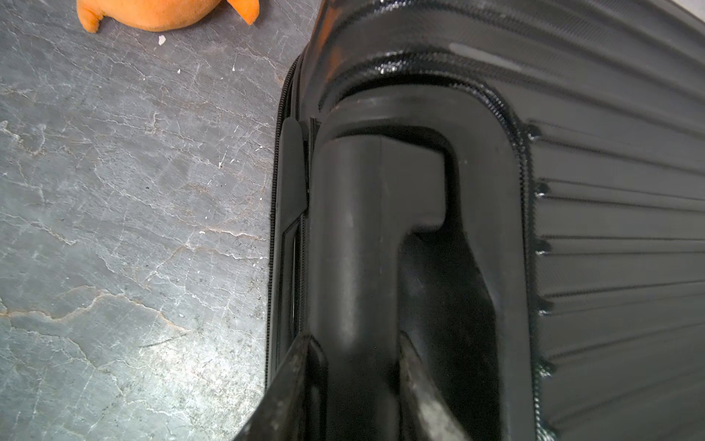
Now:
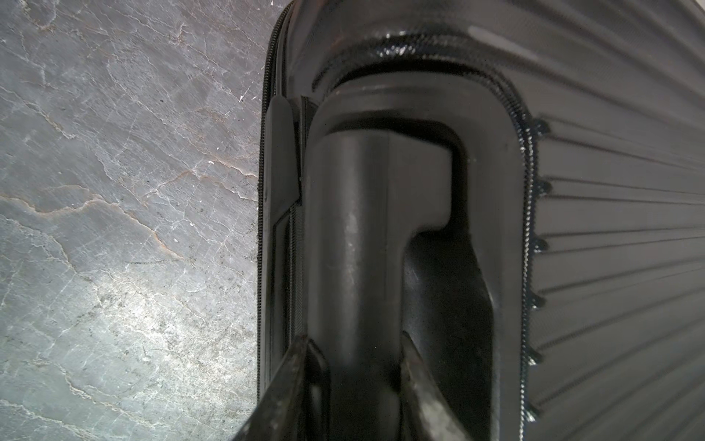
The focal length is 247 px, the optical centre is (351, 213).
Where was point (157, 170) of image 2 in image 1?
[154, 253]
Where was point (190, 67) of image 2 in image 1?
[168, 149]
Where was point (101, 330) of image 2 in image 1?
[126, 418]
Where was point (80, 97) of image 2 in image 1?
[75, 205]
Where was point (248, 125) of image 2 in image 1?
[231, 187]
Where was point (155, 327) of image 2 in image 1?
[176, 405]
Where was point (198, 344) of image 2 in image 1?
[219, 412]
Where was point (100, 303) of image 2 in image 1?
[121, 392]
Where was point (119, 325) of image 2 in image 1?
[141, 409]
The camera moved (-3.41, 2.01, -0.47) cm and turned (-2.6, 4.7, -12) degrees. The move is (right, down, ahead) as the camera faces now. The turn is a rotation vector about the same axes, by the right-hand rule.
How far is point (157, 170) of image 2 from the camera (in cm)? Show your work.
In image 1: (154, 253)
Lens distortion: small
With the camera's turn undone = (154, 253) rotated by (2.6, -4.7, 12) degrees = (116, 197)
Disparity in x = 116 - 157 = -41 px
Pixels from centre = 116 - 351 = -235 px
Depth = (focal length * move right - pixels from centre * move ahead) / disparity = (247 * (-3.41) - (-235) * (-0.47)) / (-41) = (-842.27 - 110.45) / (-41) = -952.72 / (-41) = 23.2 cm
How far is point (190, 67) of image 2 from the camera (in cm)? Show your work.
In image 1: (168, 149)
Lens distortion: small, but non-square pixels can throw off triangulation
Depth by eye ≈ 23.7 cm
